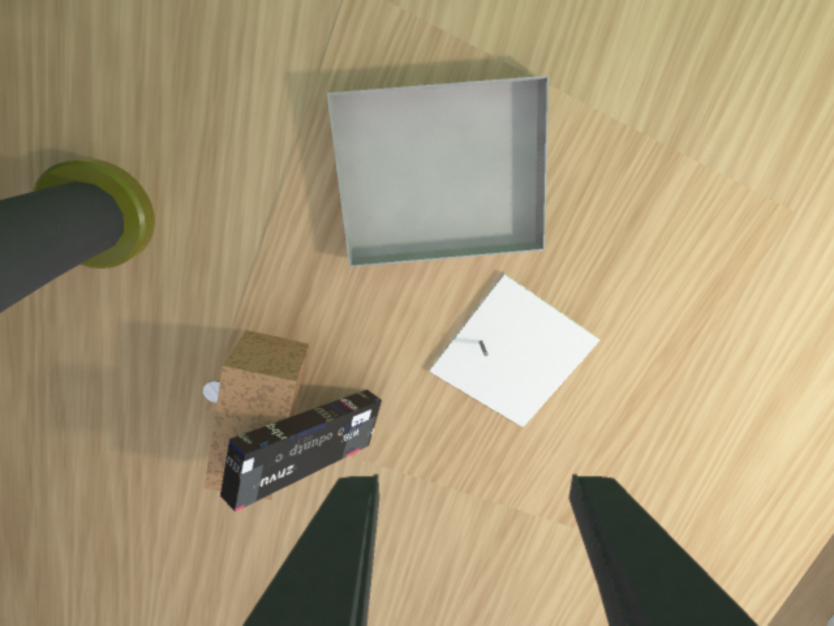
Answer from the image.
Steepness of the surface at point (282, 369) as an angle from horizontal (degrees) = 90
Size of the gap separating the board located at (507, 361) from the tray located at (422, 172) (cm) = 2.5
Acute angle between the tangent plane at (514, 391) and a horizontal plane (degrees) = 0
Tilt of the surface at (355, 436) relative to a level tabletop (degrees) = 48
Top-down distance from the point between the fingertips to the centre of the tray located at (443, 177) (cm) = 3.5
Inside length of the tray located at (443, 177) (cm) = 16.9
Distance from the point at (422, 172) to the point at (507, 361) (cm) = 20.1
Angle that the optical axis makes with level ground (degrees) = 68
